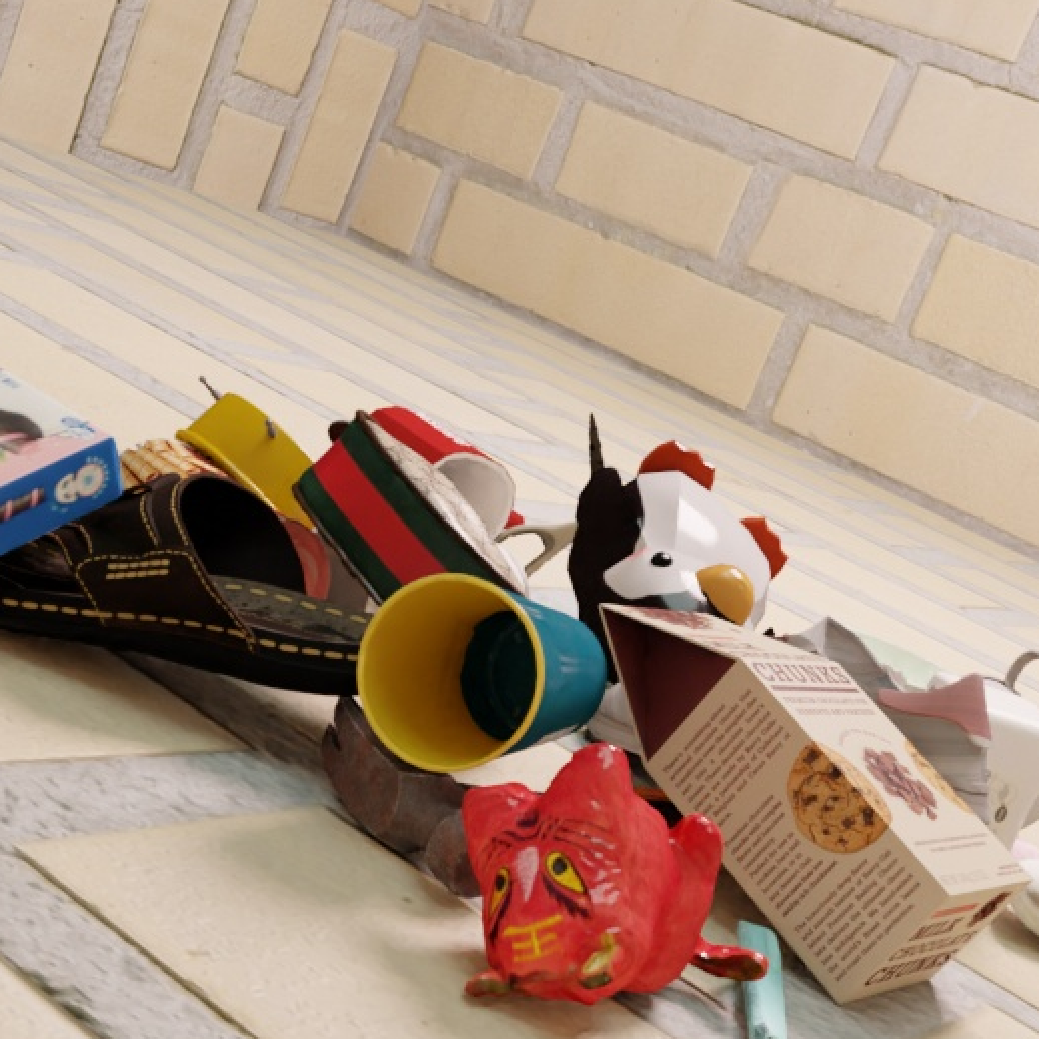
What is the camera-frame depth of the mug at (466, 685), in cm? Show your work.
Opposite edges: (355, 673), (609, 673)
Actual size across the view ~ 10.7 cm
Size in the image = 609 - 355 = 254 px
Focal length ~ 1840 px
Depth = focal length * actual size / size in the image = 1840 * 10.7 / 254 = 77.5 cm
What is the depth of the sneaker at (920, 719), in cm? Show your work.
Opposite edges: (589, 731), (1005, 813)
Actual size across the view ~ 21.8 cm
Size in the image = sqrt((1005 - 589)**2 + (813 - 731)**2) = 424 px
Depth = focal length * actual size / size in the image = 1840 * 21.8 / 424 = 94.6 cm
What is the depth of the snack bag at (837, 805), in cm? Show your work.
Opposite edges: (615, 605), (944, 967)
Actual size across the view ~ 22.2 cm
Size in the image = sqrt((944 - 615)**2 + (967 - 605)**2) = 489 px
Depth = focal length * actual size / size in the image = 1840 * 22.2 / 489 = 83.5 cm
